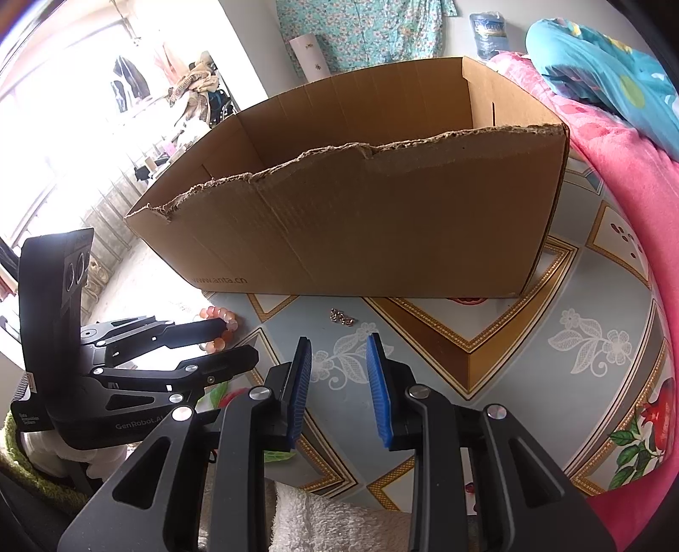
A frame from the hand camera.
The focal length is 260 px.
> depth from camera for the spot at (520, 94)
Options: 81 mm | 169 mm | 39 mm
81 mm
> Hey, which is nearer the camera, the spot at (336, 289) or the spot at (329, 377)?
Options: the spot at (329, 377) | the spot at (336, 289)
the spot at (329, 377)
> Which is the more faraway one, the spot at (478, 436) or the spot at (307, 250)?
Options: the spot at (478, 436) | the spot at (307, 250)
the spot at (307, 250)
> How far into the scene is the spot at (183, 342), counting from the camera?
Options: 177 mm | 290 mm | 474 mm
177 mm
